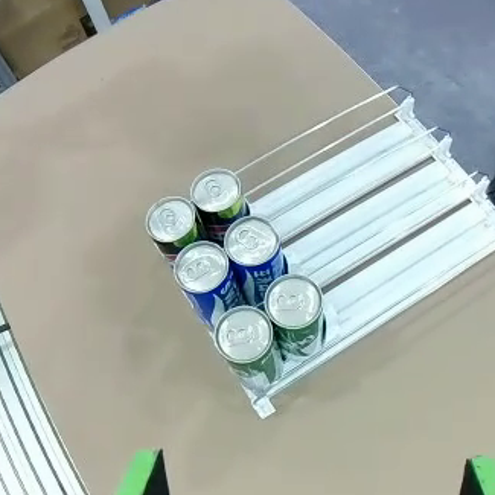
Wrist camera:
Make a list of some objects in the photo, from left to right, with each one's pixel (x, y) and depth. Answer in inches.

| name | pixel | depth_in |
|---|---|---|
| black and green can | [172, 223] | 20.9 |
| blue soda can | [203, 270] | 19.4 |
| green soda can | [220, 201] | 21.0 |
| black and green can | [244, 337] | 18.7 |
| blue soda can | [252, 244] | 19.7 |
| black and green can | [293, 302] | 19.0 |

